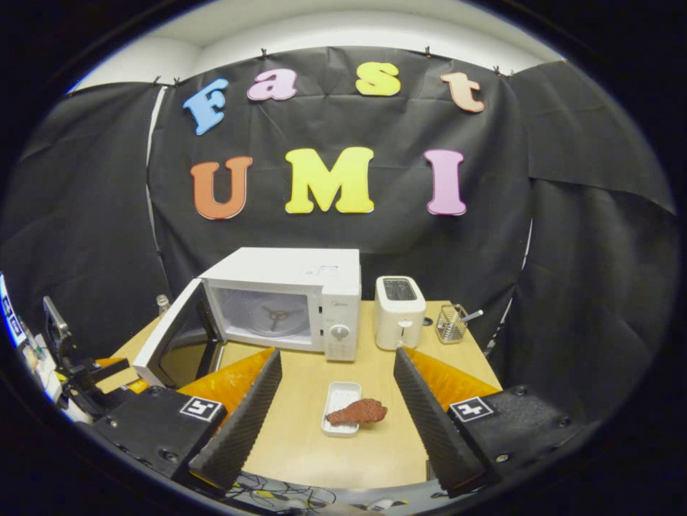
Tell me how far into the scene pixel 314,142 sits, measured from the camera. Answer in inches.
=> roughly 33.5 in
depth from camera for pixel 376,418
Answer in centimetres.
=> roughly 31.2 cm
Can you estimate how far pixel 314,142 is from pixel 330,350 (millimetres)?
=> roughly 883 mm
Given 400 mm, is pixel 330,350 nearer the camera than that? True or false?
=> false
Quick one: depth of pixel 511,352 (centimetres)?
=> roughly 90.1 cm
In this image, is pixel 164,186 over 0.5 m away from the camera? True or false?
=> true
